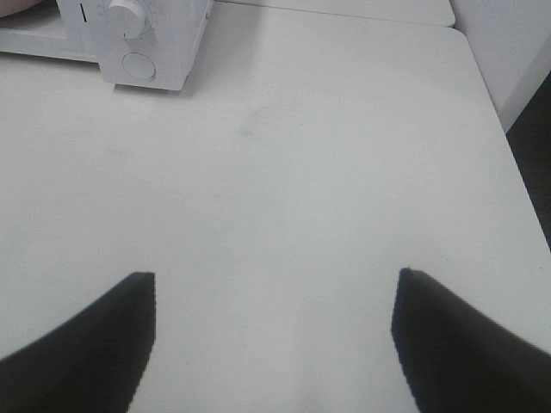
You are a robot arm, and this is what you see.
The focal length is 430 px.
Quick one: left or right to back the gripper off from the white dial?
Right
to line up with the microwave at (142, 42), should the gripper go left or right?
Left
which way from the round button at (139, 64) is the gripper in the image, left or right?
Right
